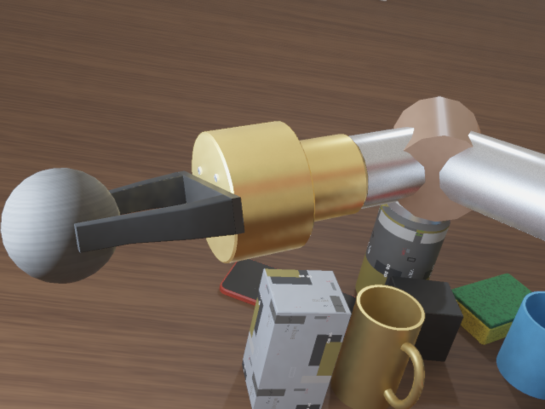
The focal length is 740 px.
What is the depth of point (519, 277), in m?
1.032
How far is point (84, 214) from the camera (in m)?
0.403
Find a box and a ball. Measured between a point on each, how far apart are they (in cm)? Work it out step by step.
Box: at (294, 338), depth ≈ 68.5 cm
Ball: at (52, 222), depth ≈ 39.6 cm
Offset across the image ≈ 17.9 cm
Depth offset = 68.5 - 39.6 = 28.9 cm
Total distance = √(offset across the image² + depth offset²) = √(17.9² + 28.9²) = 34.0 cm
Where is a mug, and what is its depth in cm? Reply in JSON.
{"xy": [380, 350], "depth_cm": 71.3}
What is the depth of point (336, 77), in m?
1.567
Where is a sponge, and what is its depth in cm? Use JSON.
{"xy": [490, 306], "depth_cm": 90.1}
